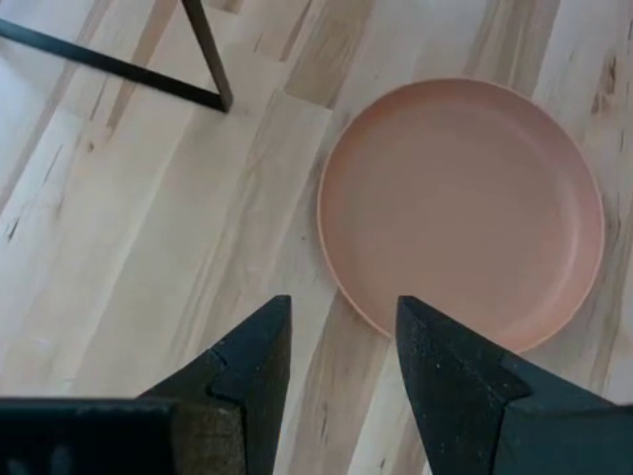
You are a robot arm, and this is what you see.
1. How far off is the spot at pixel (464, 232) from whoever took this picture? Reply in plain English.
The estimated depth of the spot at pixel (464, 232) from the camera is 0.293m.
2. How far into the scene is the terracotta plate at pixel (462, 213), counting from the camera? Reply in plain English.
From where the picture was taken, the terracotta plate at pixel (462, 213) is about 0.296m away.
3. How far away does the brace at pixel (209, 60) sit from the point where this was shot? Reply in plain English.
The z-distance from the camera to the brace at pixel (209, 60) is 0.227m.
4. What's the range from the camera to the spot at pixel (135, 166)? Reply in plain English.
Along the camera's viewing axis, the spot at pixel (135, 166) is 0.286m out.
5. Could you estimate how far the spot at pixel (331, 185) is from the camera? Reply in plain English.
The distance between the lens and the spot at pixel (331, 185) is 0.286m.
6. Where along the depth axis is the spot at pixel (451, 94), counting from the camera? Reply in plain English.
The distance from the camera to the spot at pixel (451, 94) comes out to 0.307m.
